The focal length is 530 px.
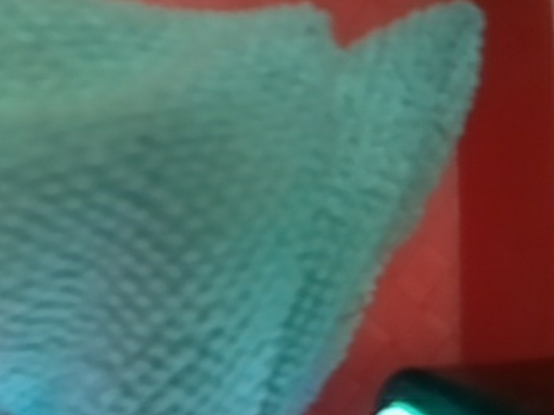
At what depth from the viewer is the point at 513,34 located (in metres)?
0.088

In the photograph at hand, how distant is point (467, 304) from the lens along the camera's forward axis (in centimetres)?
9.5

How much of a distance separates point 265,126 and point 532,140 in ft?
0.174

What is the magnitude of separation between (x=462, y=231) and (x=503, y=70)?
2.6cm

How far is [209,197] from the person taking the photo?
0.160ft

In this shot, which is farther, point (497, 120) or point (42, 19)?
point (497, 120)

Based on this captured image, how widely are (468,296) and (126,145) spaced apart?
7.1 cm

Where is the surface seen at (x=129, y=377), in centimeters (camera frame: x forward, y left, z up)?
(4.8, 1.4, -1.6)

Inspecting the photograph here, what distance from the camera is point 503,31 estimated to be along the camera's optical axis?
89 millimetres

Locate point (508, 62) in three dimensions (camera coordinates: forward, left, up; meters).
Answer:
(0.088, -0.036, 0.022)

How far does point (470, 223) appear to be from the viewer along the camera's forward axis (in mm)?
94

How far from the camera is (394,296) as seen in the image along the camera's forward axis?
3.65 inches

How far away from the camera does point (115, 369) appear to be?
47 millimetres

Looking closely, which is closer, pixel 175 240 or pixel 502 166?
pixel 175 240

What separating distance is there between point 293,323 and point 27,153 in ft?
0.106

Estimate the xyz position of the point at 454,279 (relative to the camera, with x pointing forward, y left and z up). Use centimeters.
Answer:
(9.6, -3.1, -1.2)

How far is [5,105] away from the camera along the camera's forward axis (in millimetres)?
42

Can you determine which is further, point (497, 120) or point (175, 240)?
point (497, 120)

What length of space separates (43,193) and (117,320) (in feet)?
0.044

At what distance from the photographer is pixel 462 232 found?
0.313 ft

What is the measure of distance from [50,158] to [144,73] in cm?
1.2
